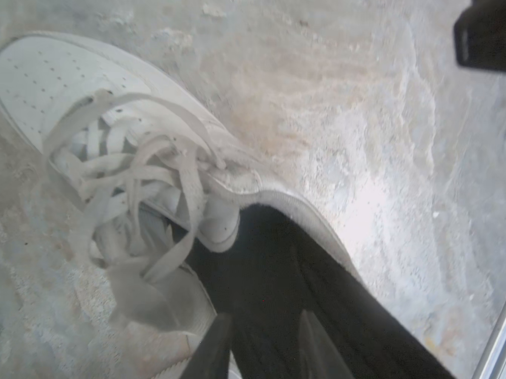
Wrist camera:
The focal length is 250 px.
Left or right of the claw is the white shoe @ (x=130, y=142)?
Left.

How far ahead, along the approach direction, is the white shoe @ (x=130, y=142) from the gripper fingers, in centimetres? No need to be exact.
About 6 cm.

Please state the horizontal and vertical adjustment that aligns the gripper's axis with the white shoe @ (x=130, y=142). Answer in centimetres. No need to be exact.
Left 7 cm, up 4 cm.

